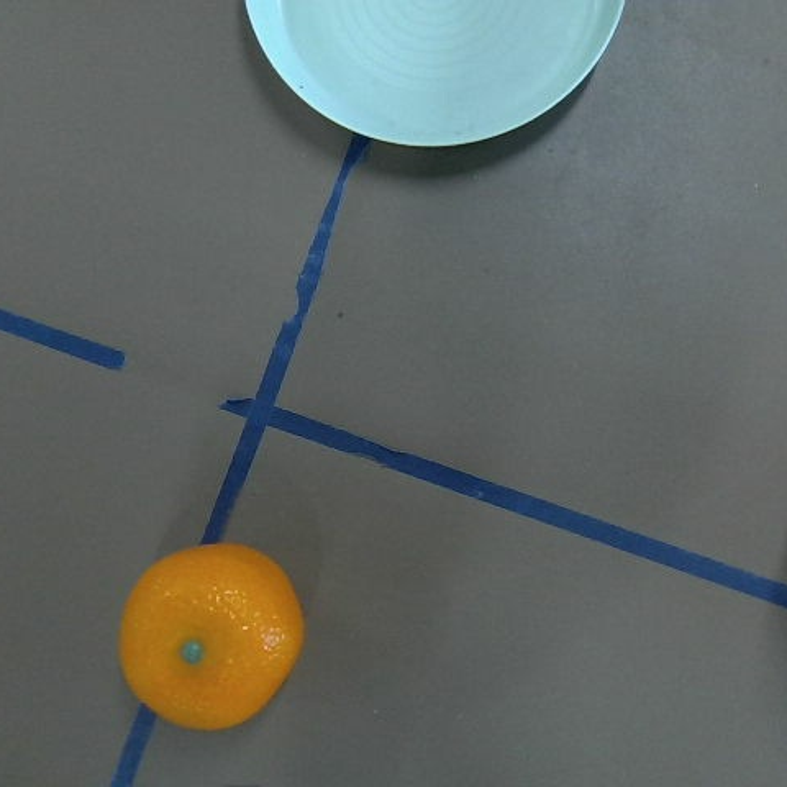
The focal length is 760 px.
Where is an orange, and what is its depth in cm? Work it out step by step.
Location: (213, 615)
Endpoints: (211, 545), (211, 728)
Apparent size = 728 − 545 = 183 px
Actual size ≈ 7.3 cm
Depth = focal length × actual size ÷ apparent size = 760 × 7.3 ÷ 183 = 30.3 cm
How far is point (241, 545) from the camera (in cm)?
35.8
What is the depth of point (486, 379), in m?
0.360
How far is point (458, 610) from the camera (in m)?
0.351
